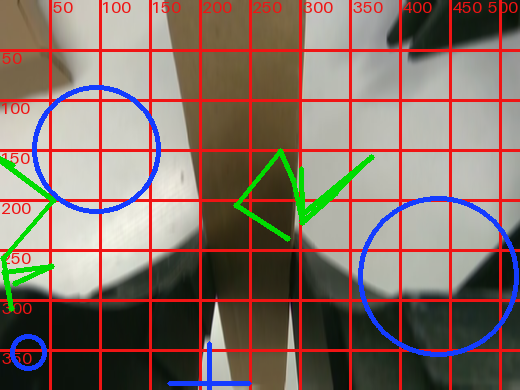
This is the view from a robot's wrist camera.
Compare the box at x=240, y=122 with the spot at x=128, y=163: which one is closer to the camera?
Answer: box at x=240, y=122
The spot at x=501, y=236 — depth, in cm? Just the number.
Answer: 45
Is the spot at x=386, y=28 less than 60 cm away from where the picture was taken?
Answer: yes
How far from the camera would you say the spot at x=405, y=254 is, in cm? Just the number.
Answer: 41
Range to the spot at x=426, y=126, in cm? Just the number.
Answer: 43
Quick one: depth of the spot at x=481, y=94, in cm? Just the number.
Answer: 45
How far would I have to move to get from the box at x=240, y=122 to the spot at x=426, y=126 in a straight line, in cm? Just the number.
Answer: 42
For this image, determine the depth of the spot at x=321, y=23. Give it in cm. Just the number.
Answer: 40
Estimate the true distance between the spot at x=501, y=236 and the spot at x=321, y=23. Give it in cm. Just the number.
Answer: 39
